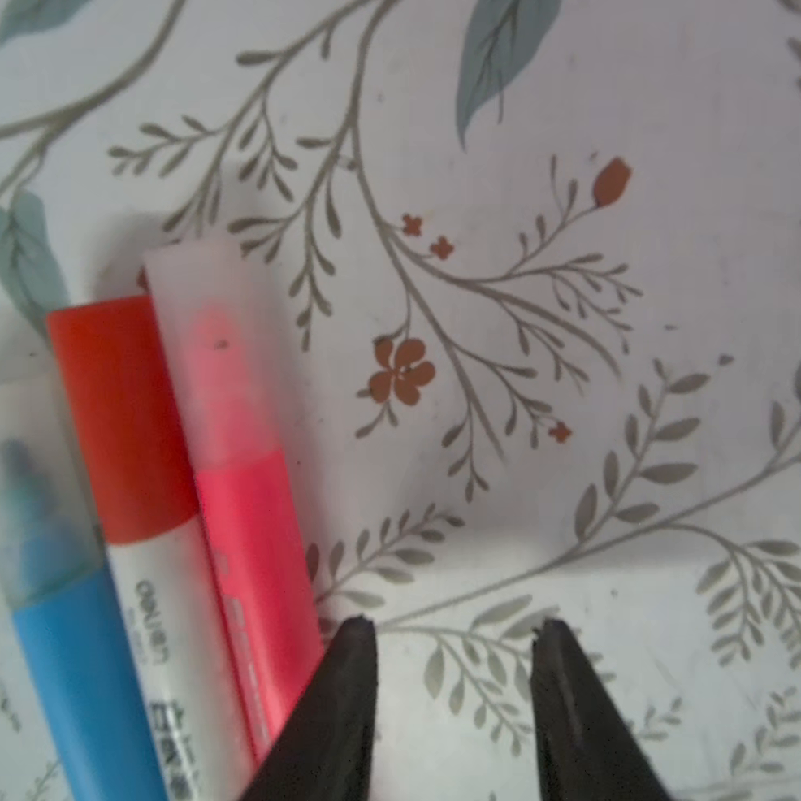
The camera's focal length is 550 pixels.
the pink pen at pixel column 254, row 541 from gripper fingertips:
3.8 centimetres
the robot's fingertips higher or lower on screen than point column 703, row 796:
higher
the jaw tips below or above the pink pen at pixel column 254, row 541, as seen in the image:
below
